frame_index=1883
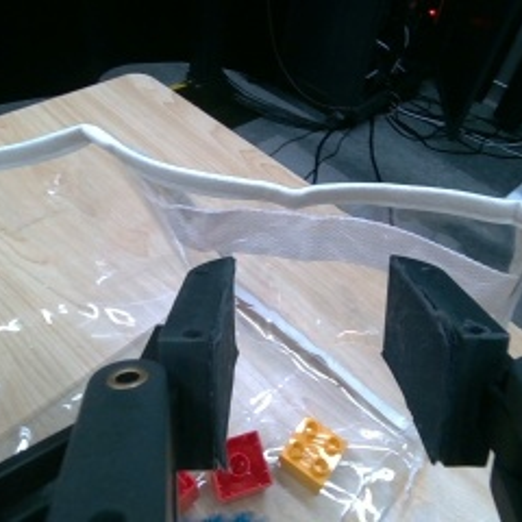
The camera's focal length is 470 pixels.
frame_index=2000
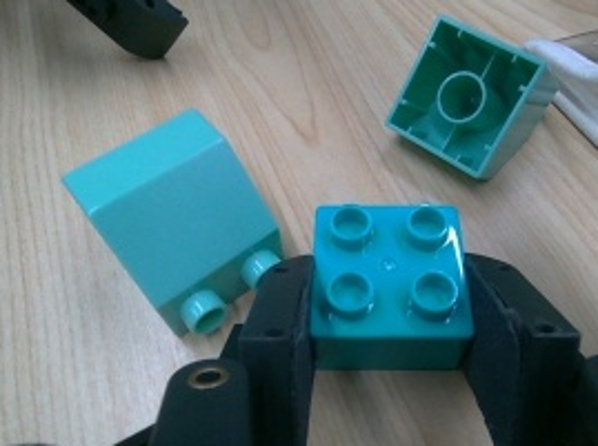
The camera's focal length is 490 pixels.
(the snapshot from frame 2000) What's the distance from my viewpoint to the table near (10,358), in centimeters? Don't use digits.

eleven centimetres

